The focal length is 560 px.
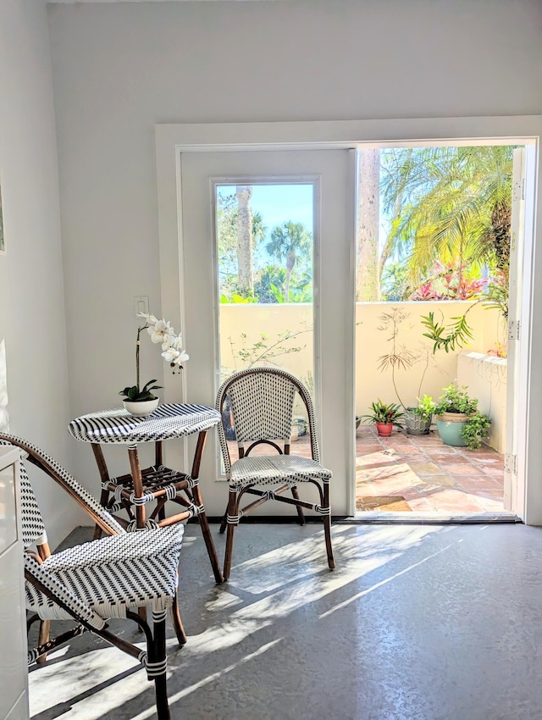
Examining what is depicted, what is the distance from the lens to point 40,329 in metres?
2.63

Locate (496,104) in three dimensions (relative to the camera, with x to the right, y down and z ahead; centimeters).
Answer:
(112, -126, 278)

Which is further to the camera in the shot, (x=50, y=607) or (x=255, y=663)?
(x=255, y=663)

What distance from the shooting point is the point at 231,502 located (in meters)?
2.42

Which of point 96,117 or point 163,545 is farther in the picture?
point 96,117

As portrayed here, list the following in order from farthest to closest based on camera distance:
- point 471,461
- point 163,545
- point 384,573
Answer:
point 471,461
point 384,573
point 163,545

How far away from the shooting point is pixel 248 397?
2.88 meters

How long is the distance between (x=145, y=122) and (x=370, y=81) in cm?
114

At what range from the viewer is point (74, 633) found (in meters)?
1.61

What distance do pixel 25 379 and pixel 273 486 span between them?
138 centimetres

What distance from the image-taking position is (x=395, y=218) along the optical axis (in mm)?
5926

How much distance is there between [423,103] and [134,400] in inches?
79.2

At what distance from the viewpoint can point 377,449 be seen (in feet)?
15.8

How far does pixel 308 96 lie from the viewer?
279 cm

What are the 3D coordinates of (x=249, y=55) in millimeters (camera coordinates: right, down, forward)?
(-107, -1503, 2771)

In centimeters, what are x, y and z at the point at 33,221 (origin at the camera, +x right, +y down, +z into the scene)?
(-109, -64, 258)

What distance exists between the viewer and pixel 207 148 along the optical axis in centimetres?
286

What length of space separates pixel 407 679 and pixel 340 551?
2.93ft

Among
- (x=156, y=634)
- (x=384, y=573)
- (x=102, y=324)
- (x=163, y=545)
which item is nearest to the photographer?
(x=156, y=634)

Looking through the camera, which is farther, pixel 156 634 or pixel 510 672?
pixel 510 672

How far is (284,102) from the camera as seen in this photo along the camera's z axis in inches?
110

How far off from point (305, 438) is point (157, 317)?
102 cm

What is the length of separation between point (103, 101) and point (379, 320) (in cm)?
351
